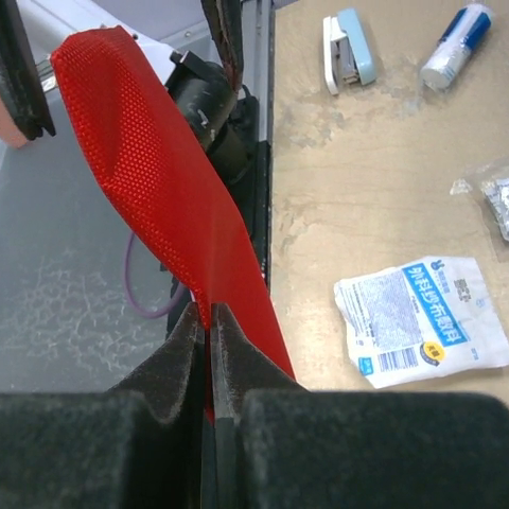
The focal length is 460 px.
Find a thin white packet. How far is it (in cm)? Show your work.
Location: (424, 333)
Edge pixels: (347, 340), (491, 305)
Apparent size = sqrt((491 - 347)^2 + (340 - 305)^2) = 148 px
Real size ≈ 10.9 cm
Depth = focal length * real size / apparent size = 460 * 10.9 / 148 = 33.9 cm
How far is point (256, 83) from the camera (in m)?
0.58
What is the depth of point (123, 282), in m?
0.55
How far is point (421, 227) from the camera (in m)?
0.41
